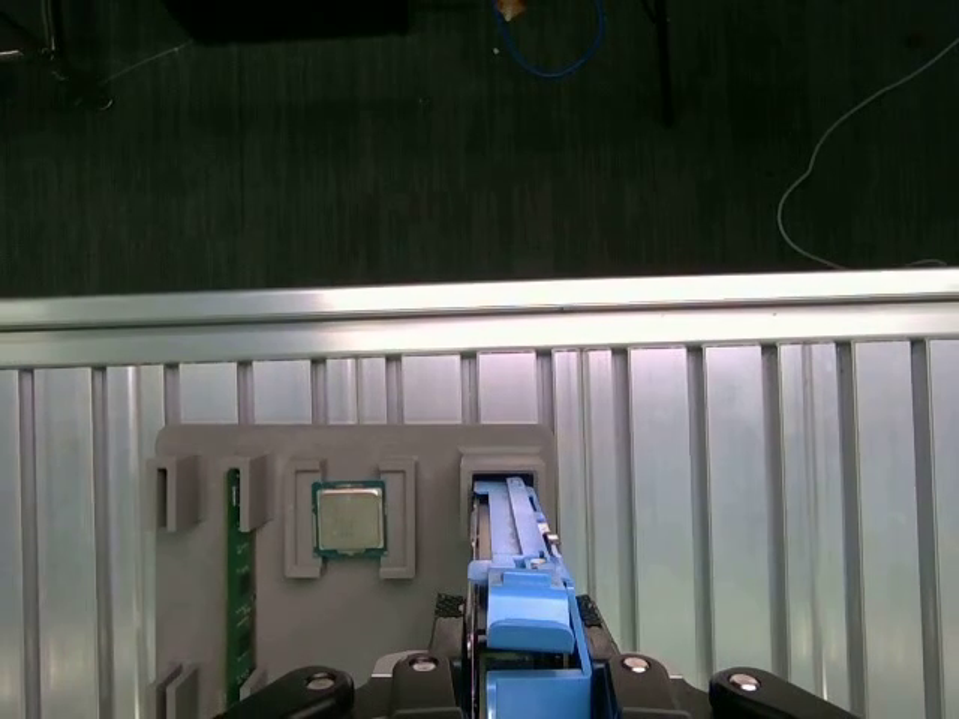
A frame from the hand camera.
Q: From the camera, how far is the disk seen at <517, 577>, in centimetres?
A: About 14.1 centimetres
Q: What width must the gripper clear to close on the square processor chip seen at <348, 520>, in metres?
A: About 0.037 metres
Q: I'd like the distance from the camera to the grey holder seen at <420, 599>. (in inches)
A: About 11.8 inches
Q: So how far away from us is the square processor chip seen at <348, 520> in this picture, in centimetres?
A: About 29.1 centimetres
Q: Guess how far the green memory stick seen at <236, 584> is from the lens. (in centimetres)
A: About 28.4 centimetres
